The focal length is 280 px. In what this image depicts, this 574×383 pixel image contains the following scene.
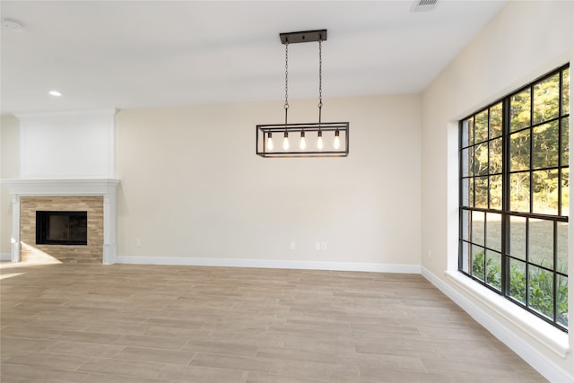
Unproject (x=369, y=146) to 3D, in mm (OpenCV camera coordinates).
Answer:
(1386, -749, 4633)

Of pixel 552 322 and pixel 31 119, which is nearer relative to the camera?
pixel 552 322

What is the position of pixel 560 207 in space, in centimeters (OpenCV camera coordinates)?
(193, 11, 195)

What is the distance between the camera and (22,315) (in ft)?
9.77

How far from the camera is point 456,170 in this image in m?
3.49

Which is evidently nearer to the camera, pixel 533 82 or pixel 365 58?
pixel 533 82

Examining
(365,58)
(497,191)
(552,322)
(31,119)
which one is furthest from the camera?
(31,119)

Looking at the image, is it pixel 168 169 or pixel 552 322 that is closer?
pixel 552 322

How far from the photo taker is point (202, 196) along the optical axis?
199 inches

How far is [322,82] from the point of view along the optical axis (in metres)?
4.01

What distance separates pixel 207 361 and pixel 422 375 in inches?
62.3

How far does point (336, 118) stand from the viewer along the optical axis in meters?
4.68

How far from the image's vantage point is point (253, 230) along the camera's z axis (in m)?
4.91

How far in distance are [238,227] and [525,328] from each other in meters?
3.93

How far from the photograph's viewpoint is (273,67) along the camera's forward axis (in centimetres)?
352

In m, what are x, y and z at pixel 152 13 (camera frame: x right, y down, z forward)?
(-1.19, -1.57, 2.44)

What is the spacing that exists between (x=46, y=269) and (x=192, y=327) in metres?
3.97

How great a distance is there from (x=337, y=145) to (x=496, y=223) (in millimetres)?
1781

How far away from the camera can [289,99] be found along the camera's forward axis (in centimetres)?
476

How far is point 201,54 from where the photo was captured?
3184 millimetres

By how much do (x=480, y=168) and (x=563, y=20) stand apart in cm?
158

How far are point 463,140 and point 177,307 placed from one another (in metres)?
3.97

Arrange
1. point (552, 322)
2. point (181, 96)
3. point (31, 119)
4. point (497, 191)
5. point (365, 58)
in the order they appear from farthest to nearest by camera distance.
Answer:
1. point (31, 119)
2. point (181, 96)
3. point (365, 58)
4. point (497, 191)
5. point (552, 322)
